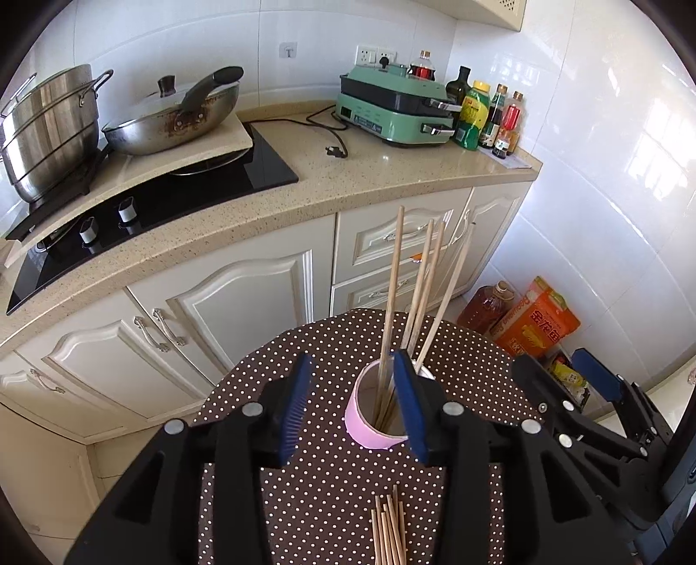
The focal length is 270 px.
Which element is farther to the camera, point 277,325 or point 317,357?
point 277,325

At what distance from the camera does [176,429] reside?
0.205 ft

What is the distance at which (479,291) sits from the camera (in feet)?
3.52

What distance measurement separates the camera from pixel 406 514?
22.7 cm

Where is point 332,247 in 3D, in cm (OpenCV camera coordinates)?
(-3.5, -8.8, 53.7)

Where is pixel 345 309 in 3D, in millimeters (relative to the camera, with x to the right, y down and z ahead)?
(-14, 54, 760)

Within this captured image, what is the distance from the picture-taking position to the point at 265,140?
1.858 ft

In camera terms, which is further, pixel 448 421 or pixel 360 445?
pixel 360 445

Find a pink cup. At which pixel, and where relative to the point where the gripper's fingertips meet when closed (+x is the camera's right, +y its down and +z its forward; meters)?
(369,434), offset (0.018, 0.094, 0.084)

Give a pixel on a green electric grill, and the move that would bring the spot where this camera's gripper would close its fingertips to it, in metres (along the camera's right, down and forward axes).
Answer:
(391,113), offset (0.098, -0.459, 0.401)

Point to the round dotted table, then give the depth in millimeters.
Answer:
[305,499], 233 millimeters

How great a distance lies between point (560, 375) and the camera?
0.76 m

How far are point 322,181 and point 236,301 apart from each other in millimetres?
291

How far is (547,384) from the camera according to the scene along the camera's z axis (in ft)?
0.34

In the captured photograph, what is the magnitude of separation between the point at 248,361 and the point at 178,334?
0.27 metres

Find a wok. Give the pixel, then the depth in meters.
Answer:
(174,117), 0.298 meters

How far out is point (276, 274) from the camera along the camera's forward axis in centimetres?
51.1

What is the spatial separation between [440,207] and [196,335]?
0.65 m

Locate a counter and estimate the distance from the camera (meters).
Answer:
[391,183], 0.484 meters

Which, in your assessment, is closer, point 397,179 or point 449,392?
point 449,392

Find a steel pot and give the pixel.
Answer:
(47, 135)

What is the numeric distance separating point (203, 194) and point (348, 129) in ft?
1.51

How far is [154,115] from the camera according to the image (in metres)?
0.28
